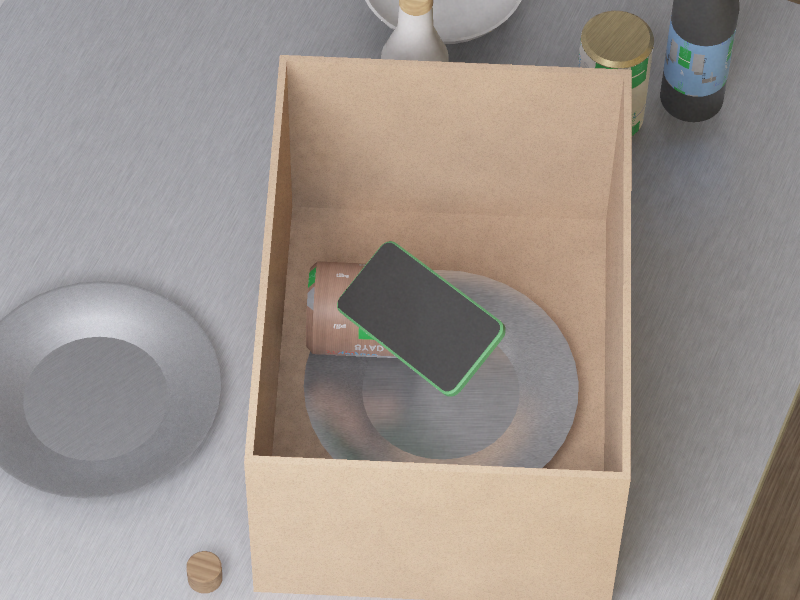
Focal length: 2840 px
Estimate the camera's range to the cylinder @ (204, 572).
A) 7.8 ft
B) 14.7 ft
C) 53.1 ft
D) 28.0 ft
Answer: A) 7.8 ft
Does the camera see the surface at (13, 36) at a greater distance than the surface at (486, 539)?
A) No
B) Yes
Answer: B) Yes
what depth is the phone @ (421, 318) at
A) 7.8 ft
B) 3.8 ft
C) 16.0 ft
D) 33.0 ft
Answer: A) 7.8 ft
